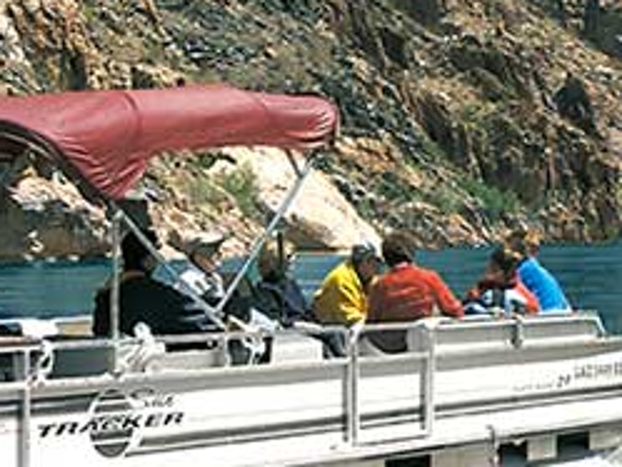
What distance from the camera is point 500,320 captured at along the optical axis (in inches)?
890

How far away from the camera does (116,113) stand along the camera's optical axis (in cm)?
1888

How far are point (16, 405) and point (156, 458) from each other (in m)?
1.70

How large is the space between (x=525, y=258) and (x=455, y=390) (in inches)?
150

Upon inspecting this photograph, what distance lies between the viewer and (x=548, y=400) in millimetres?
23423

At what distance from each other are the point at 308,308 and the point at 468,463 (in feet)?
7.51

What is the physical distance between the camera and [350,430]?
20.6 metres

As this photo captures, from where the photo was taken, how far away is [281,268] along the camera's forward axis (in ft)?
74.6

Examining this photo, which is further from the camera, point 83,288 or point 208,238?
point 83,288

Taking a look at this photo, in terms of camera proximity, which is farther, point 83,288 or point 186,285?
point 83,288

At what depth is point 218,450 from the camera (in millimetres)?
19339

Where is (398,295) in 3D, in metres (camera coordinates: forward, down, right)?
(21.96, 0.62, 0.87)

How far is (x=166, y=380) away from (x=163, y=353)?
0.51 m

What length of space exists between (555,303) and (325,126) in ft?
16.9

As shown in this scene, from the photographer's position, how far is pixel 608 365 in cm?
2446

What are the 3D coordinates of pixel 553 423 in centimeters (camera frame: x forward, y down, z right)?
(2350, 201, 256)

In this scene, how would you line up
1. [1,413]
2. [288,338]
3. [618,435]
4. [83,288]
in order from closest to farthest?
[1,413] → [288,338] → [618,435] → [83,288]

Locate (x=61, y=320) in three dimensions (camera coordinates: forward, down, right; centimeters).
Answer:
(2248, 90, -257)

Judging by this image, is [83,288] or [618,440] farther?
[83,288]

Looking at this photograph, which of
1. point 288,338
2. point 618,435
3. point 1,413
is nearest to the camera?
point 1,413

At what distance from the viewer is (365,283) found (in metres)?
22.7

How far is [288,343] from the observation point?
807 inches

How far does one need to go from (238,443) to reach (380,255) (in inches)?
184
